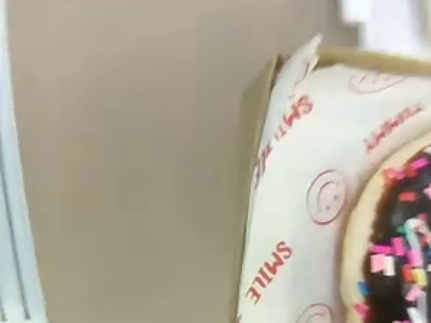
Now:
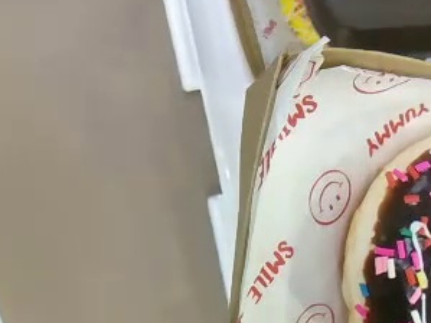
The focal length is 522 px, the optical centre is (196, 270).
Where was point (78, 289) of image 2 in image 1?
[152, 251]
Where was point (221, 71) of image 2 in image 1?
[382, 13]
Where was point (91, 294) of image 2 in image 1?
[168, 261]
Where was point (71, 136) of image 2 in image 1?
[181, 52]
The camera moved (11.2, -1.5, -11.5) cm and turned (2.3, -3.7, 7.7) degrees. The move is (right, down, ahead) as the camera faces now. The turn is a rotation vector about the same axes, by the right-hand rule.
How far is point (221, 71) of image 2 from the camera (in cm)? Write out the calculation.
Same point in image 1: (382, 13)
Lens distortion: too large to triangulate
Estimated depth ≈ 45.4 cm
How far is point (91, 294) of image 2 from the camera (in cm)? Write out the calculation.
Same point in image 1: (168, 261)
Lens distortion: small
With the camera's turn undone = (168, 261) rotated by (-2.3, 3.7, -7.7) degrees = (202, 283)
Parallax in x = 202 - 91 = 111 px
Pixels from centre = 202 - 196 = 6 px
Depth = (focal length * move right - pixels from centre * move ahead) / parallax = (522 * 11.2 - 6 * (-11.5)) / 111 = (5846.4 - (-69)) / 111 = 5915.4 / 111 = 53.3 cm
